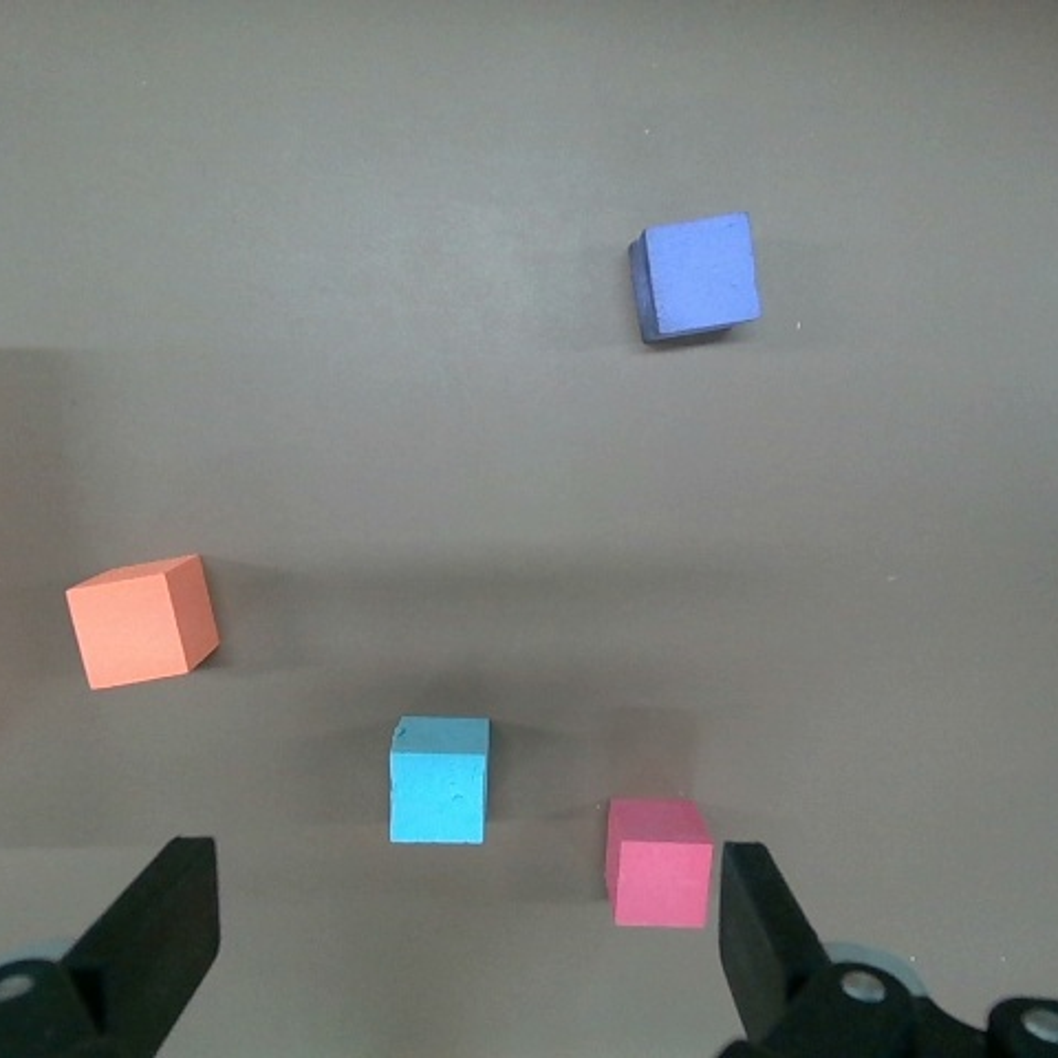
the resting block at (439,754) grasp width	6 centimetres
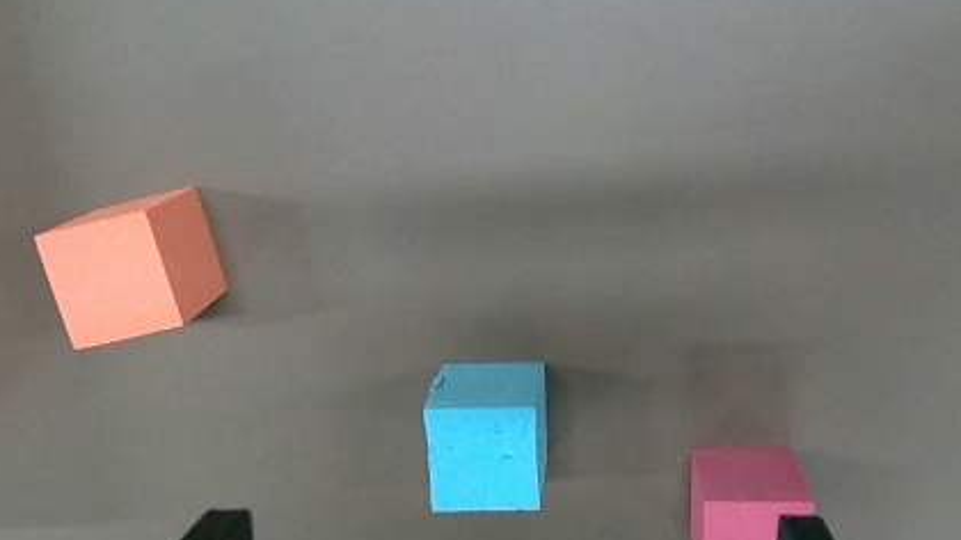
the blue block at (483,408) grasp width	6 centimetres
